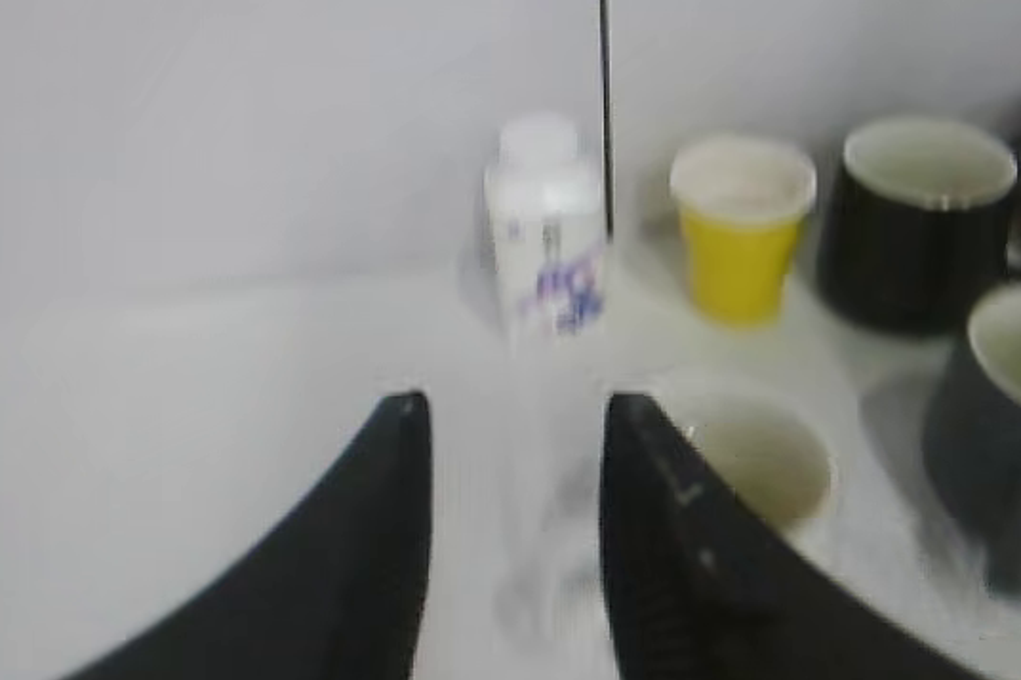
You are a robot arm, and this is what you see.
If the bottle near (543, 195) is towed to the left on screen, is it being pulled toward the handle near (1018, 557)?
no
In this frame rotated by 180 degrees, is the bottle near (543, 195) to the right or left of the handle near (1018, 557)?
right
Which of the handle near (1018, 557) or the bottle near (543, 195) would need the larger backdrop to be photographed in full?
the bottle
